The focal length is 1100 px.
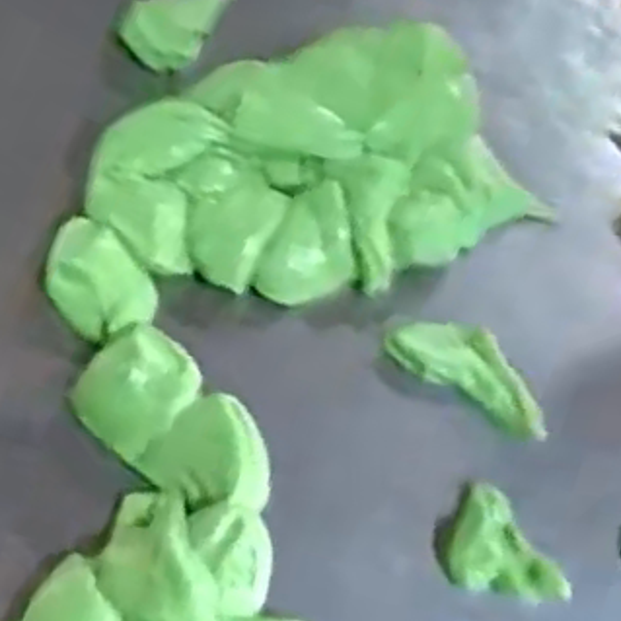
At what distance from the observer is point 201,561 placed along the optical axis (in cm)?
46.7

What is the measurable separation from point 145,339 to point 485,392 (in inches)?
6.70

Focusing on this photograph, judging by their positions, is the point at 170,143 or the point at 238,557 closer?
the point at 238,557

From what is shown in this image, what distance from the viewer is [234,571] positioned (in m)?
0.466

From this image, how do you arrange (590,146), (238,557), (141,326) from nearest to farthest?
(238,557) → (141,326) → (590,146)

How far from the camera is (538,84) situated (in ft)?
2.320

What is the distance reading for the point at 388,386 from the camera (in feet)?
1.804

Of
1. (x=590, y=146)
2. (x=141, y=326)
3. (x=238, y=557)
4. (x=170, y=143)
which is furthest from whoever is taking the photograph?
(x=590, y=146)

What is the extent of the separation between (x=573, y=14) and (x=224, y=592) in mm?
425

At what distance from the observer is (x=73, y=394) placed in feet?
1.674

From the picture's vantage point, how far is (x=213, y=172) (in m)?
0.588

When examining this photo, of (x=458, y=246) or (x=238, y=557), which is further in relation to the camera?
(x=458, y=246)

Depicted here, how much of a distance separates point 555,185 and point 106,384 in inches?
11.69

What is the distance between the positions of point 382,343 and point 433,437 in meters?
0.055

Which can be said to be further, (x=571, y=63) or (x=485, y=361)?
(x=571, y=63)

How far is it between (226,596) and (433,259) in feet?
0.708

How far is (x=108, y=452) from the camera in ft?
1.650

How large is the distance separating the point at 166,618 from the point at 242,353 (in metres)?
0.148

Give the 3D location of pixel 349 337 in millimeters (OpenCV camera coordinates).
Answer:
(19, 14, 562)

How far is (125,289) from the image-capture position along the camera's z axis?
53.7 cm

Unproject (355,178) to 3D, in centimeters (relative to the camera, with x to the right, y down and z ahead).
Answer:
(2.2, -6.7, 57.1)

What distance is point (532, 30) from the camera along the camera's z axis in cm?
70.3

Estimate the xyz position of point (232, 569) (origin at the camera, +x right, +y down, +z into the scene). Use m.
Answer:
(-0.034, 0.112, 0.466)
